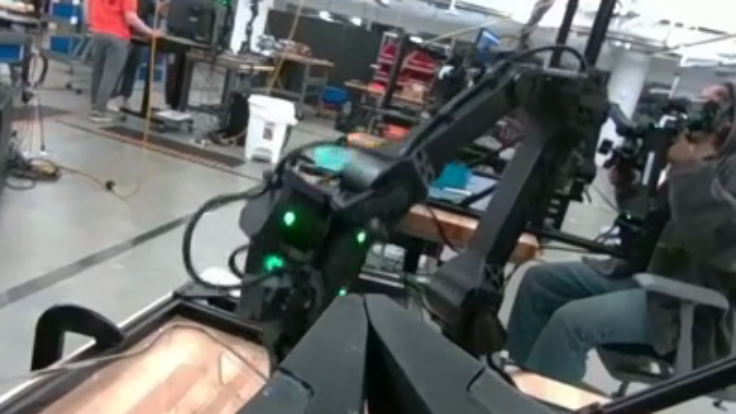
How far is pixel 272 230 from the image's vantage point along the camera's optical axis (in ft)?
1.809

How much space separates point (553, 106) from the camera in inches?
26.37

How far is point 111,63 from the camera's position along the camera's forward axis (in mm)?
5157

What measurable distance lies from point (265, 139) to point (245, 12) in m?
1.252

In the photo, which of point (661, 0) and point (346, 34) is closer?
point (661, 0)

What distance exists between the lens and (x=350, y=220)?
0.575m

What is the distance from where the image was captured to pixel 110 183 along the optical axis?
4.216 meters

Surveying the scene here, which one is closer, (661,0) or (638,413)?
(638,413)

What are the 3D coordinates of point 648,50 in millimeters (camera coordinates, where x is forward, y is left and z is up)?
(5082, -2250, 1264)

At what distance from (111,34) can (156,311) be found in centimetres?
492.9

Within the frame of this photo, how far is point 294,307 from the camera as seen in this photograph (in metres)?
0.548

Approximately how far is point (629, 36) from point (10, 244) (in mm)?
4761

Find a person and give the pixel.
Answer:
[716,233]

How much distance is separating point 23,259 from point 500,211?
276.6 centimetres

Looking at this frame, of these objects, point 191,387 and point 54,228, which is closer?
point 191,387

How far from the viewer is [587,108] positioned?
680mm

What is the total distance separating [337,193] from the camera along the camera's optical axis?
1.929 ft

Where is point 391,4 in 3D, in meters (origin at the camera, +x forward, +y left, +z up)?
(5.431, -0.192, 1.811)
